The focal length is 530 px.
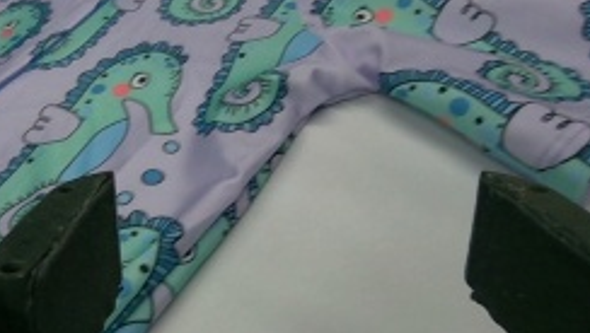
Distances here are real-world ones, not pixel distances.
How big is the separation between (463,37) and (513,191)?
154mm

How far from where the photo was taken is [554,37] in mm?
220

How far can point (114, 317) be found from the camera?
14.4cm

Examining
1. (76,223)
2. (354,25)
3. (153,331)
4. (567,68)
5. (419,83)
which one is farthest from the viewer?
(354,25)

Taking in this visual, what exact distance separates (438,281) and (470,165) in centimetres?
4.7

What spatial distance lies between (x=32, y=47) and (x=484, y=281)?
236mm

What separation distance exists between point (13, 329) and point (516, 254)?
7.6cm

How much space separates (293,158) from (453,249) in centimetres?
6.3

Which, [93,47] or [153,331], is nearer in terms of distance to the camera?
[153,331]

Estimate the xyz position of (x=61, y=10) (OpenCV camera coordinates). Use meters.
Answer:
(-0.128, -0.085, 0.277)

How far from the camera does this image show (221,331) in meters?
0.15

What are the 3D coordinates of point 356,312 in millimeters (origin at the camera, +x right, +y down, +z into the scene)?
(17, 41, 148)

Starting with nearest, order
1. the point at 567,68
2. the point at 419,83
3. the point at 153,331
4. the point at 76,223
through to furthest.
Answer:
the point at 76,223, the point at 153,331, the point at 419,83, the point at 567,68

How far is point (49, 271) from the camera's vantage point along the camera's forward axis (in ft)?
0.22

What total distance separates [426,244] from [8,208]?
0.478 ft

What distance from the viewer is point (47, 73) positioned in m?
0.23

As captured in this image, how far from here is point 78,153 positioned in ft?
0.65

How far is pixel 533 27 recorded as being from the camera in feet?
0.73

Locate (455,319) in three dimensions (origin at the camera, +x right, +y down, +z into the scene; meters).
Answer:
(0.043, 0.041, 0.145)

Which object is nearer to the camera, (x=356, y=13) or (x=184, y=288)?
(x=184, y=288)

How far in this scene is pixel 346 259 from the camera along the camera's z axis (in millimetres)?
160

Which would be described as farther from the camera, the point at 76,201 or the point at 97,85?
the point at 97,85

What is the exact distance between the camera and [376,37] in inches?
8.15
